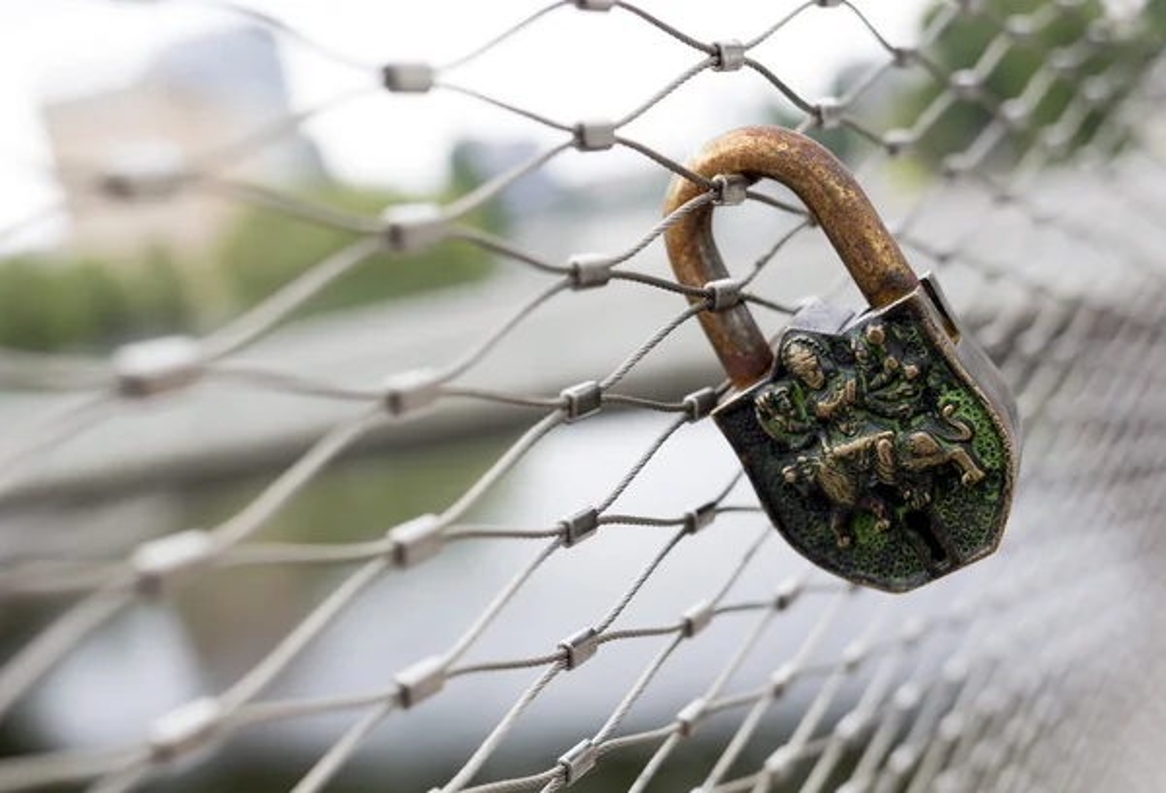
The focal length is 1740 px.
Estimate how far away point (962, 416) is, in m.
0.339
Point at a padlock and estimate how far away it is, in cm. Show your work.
Location: (856, 387)
Edge pixels: (727, 135), (945, 574)
Size in pixels = sqrt((945 - 727)^2 + (574 - 135)^2) = 490 px
True size: about 9.9 cm
Distance from the camera = focal length * true size / size in pixels = 1740 * 9.9 / 490 = 35.2 cm
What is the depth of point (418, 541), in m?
0.321
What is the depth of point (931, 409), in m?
0.341
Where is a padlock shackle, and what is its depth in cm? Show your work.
Location: (821, 203)
Edge pixels: (675, 271), (869, 201)
Size in pixels = sqrt((869 - 675)^2 + (271 - 201)^2) = 206 px
True size: about 4.2 cm
Distance from the camera = focal length * true size / size in pixels = 1740 * 4.2 / 206 = 35.5 cm
